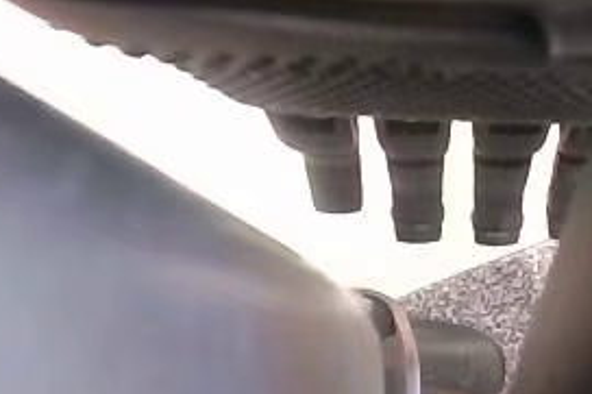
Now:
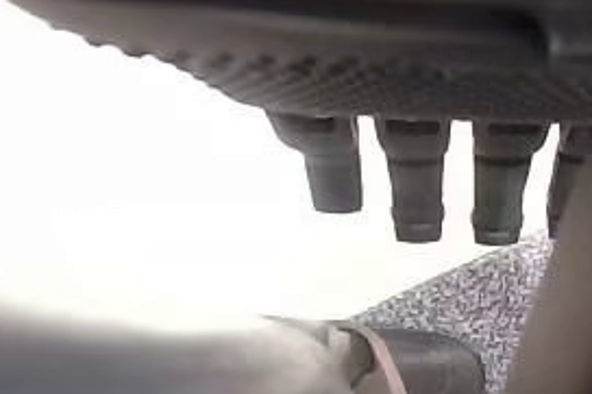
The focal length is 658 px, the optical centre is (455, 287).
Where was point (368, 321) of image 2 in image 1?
[398, 312]
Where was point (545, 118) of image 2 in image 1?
on the gripper
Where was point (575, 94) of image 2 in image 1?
on the gripper
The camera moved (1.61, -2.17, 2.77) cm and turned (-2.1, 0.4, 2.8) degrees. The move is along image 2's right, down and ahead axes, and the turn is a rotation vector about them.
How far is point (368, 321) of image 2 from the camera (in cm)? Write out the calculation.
Match in image 1: (398, 312)
Lens distortion: small
With the camera's turn undone = (398, 312) rotated by (2.1, -0.4, -2.8) degrees = (394, 291)
Shift in y = 291 - 321 = -30 px
Pixels from centre = 291 - 287 = 4 px
Depth = (focal length * move down - pixels from centre * move ahead) / shift = (658 * (-2.17) - 4 * 2.77) / (-30) = (-1427.86 - 11.08) / (-30) = -1438.94 / (-30) = 48.0 cm
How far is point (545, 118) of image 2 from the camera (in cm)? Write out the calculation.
Match in image 1: it moves with the camera, so can't triangulate
Estimated depth ≈ 8.4 cm
